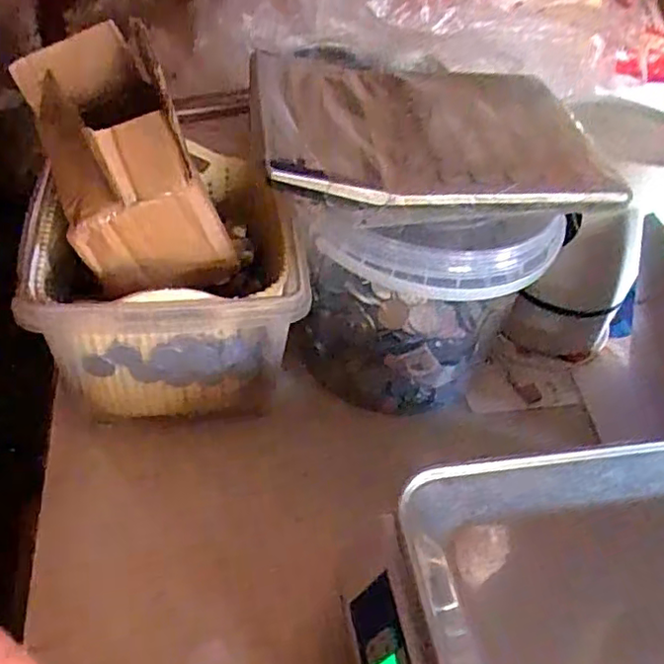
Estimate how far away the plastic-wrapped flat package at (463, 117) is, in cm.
37.3
